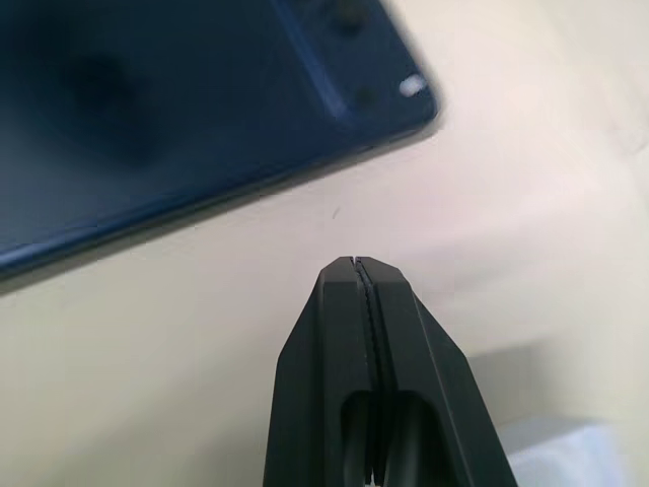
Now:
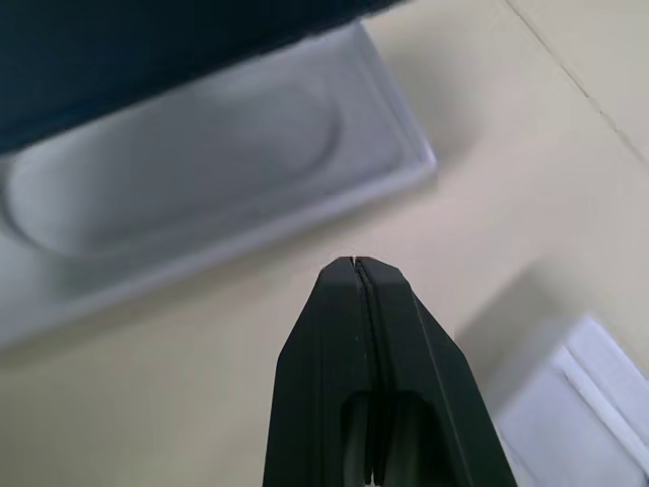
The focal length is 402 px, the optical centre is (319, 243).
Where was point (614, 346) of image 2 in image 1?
out of view
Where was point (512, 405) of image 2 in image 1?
out of view
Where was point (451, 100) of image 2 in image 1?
out of view
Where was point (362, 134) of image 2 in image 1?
out of view
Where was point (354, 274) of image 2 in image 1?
on the gripper
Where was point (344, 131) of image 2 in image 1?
out of view
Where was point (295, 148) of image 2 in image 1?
out of view
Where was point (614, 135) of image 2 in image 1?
out of view
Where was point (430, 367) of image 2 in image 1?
on the gripper
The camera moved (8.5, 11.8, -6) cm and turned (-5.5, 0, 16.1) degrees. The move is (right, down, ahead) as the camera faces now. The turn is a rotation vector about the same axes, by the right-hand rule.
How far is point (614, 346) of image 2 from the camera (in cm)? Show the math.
Match in image 1: out of view, so can't triangulate
Depth by eye ≈ 15.5 cm
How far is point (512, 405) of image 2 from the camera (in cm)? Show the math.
Match in image 1: out of view, so can't triangulate
Depth by eye ≈ 13.9 cm
